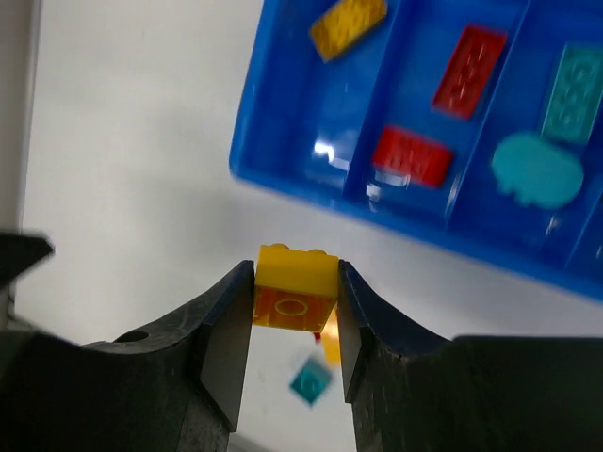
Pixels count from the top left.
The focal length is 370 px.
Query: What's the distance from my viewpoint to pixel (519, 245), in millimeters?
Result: 306 mm
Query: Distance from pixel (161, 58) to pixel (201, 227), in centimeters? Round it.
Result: 19 cm
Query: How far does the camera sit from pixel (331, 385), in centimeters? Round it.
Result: 38 cm
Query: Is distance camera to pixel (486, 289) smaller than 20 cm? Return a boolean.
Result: False
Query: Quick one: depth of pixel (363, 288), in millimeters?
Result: 110 mm
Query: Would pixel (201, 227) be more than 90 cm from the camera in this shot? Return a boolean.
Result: False
